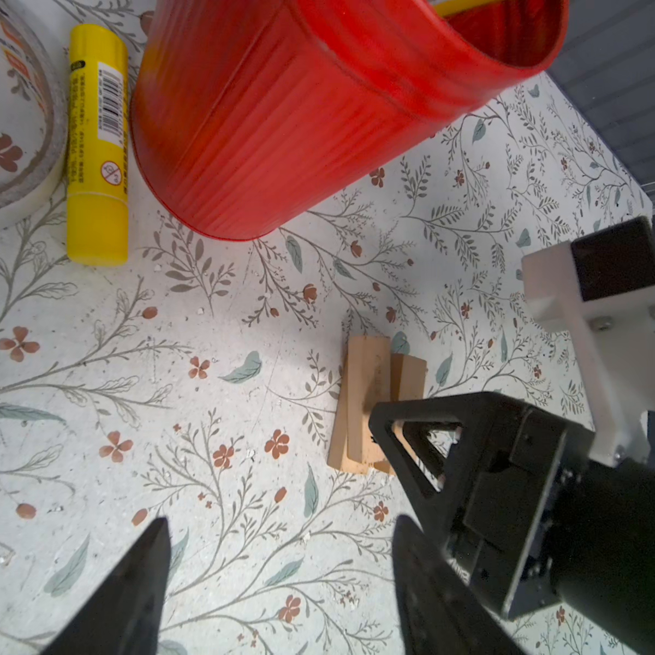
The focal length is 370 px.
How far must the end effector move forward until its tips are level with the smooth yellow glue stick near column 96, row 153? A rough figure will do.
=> Approximately 12 cm.
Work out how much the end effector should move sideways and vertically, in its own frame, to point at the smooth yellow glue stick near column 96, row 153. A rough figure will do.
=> 8 cm left; 8 cm up.
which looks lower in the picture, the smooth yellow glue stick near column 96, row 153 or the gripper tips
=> The gripper tips.
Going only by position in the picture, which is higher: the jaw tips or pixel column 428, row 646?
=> The jaw tips.
